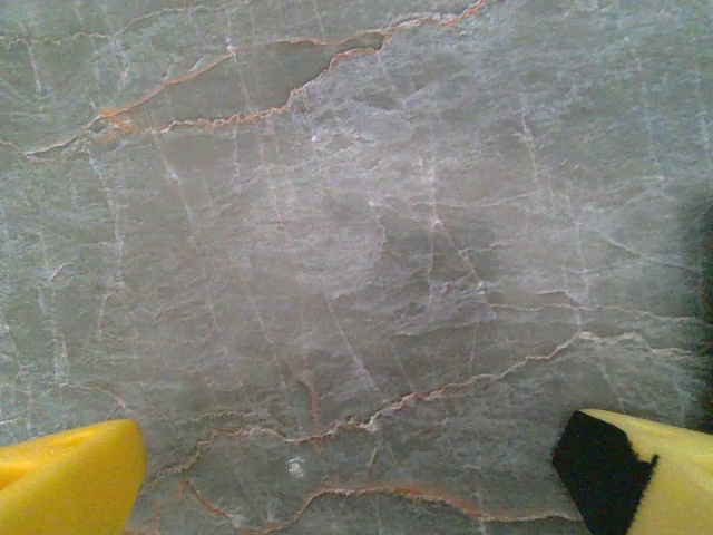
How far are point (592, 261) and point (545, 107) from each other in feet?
0.112

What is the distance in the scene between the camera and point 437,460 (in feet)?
0.313

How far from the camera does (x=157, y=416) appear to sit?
0.352 feet

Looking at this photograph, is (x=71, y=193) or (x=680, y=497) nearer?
(x=680, y=497)

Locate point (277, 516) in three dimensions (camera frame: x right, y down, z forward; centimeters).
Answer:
(-1.7, 5.8, 10.1)

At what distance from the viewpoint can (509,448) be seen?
0.305ft

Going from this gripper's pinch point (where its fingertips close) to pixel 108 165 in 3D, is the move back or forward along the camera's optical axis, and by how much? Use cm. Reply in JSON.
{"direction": "forward", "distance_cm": 1.8}

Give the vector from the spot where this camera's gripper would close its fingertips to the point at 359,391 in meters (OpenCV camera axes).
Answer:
(0.001, -0.007, 0.005)

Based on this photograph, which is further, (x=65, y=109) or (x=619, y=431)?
(x=65, y=109)

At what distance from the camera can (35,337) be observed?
11.4 centimetres

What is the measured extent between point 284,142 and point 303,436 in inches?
2.70

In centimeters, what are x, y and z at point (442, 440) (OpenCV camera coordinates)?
(2.0, 3.8, 9.5)

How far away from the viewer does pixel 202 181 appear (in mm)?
107

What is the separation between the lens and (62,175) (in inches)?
4.47

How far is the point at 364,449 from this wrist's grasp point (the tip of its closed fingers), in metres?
0.008

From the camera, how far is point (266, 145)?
104mm

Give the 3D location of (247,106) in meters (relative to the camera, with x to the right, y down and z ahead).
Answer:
(-0.025, -0.039, 0.105)

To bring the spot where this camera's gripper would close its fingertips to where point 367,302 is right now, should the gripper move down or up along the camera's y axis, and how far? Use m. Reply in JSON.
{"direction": "up", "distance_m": 0.027}

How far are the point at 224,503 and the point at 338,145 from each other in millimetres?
89

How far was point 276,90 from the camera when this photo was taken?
10.4 centimetres

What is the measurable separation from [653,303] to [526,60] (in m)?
0.058

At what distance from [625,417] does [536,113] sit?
0.210 feet

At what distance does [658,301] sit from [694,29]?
5.6cm

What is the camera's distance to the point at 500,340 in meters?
0.094
